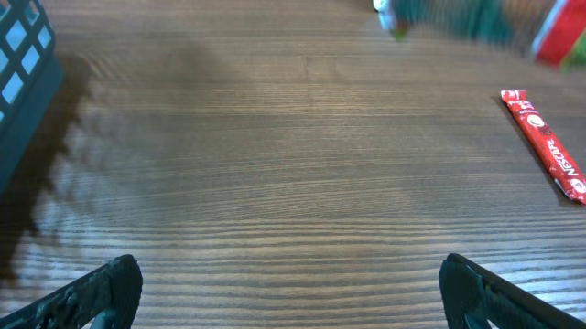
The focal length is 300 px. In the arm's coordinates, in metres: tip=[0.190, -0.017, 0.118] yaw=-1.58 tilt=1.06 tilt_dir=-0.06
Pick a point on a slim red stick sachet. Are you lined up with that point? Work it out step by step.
Slim red stick sachet: at (545, 146)
Spot straight below the gripper: (274, 322)
Error right in the picture: about 0.282 m
Error up in the picture: about 0.172 m
Picture right, in the arm's axes = (cos(yaw), sin(yaw)) = (cos(-1.58), sin(-1.58)) = (-0.009, -1.000)
Picture up, in the arm's axes = (-sin(yaw), cos(yaw)) = (1.000, -0.009)
Move = error right * picture right + error up * picture up = 0.282 * (-0.009, -1.000) + 0.172 * (1.000, -0.009) = (0.169, -0.284) m
Target = tip + move = (0.190, -0.017) + (0.169, -0.284) = (0.359, -0.301) m
Distance to move = sqrt(0.169^2 + (-0.284)^2) = 0.330 m
Lined up (within 0.02 m)? 0.330 >= 0.02, so no
